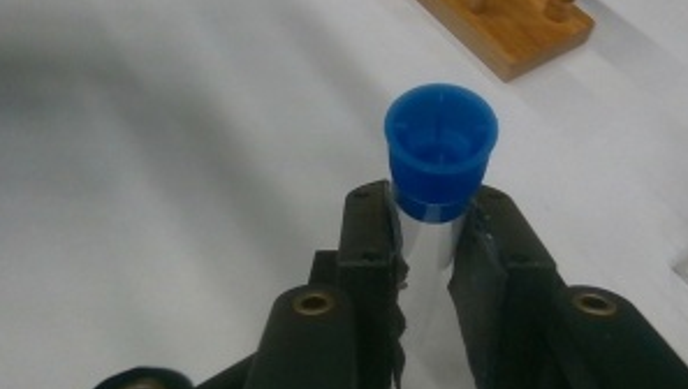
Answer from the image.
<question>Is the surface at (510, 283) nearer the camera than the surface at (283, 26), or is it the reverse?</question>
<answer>surface at (510, 283)</answer>
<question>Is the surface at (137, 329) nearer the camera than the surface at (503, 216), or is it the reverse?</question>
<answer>surface at (503, 216)</answer>
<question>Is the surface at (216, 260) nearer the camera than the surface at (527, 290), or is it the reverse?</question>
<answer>surface at (527, 290)</answer>
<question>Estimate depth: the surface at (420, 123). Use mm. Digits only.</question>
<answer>66</answer>
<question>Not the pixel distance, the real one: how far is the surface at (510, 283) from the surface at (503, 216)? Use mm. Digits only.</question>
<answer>18</answer>
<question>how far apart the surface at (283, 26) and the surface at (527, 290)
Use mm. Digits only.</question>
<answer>262</answer>
